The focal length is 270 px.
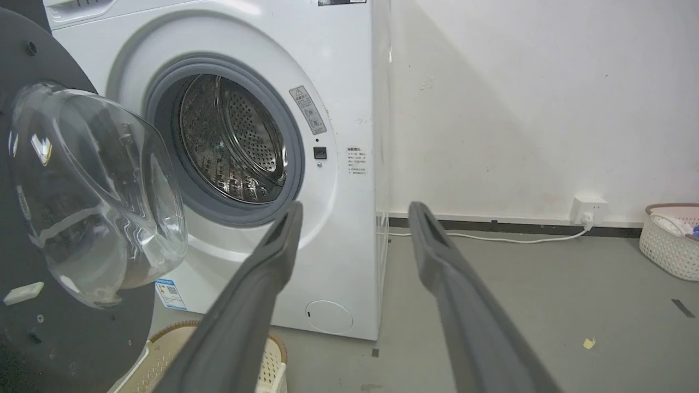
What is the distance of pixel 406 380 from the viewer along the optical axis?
57.5 centimetres

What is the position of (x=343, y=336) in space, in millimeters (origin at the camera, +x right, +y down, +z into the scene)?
(-10, 352, 659)

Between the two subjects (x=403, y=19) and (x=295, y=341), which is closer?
(x=295, y=341)

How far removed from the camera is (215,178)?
0.680 m

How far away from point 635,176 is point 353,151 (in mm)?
1029

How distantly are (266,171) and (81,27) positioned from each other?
0.572m

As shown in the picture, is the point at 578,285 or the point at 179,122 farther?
the point at 578,285

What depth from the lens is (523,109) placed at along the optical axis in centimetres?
83.8

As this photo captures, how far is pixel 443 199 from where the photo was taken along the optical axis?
1.021 meters

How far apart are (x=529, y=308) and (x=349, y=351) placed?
19.62 inches

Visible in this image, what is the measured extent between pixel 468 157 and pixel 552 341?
22.84 inches

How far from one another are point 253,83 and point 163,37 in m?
0.171

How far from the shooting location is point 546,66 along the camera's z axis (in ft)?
2.546

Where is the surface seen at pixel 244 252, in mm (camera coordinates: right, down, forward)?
(-236, 135, 612)

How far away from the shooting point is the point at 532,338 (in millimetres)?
626

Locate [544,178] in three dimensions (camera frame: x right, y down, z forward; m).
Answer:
(0.679, -0.051, 0.913)

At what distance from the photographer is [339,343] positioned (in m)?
0.663

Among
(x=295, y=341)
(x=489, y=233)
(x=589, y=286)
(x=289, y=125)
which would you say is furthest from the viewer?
(x=489, y=233)

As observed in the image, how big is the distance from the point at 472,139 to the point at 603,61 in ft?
1.343

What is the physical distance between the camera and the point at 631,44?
70.4cm

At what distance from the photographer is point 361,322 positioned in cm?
61.5

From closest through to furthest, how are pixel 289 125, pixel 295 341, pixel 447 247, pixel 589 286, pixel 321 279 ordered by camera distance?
pixel 447 247, pixel 289 125, pixel 321 279, pixel 295 341, pixel 589 286

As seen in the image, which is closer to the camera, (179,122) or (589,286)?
(179,122)
